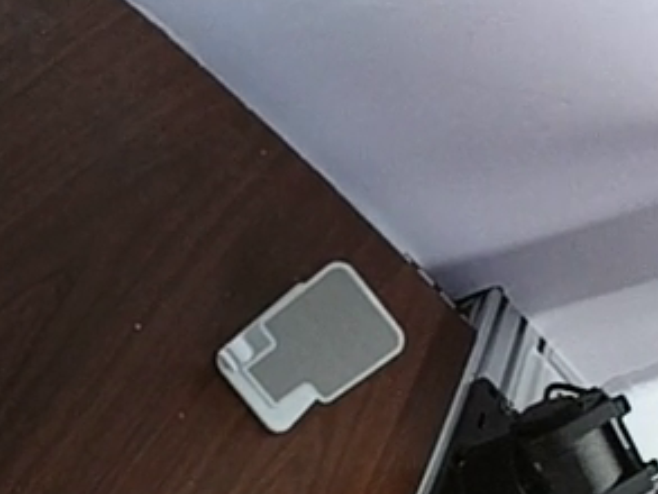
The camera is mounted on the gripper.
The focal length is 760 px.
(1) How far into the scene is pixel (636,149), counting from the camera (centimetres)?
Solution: 60 cm.
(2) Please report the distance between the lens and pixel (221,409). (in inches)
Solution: 18 in.
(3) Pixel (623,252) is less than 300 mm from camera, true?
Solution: No.
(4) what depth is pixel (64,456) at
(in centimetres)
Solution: 37 cm.
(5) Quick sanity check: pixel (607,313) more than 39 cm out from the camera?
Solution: Yes.
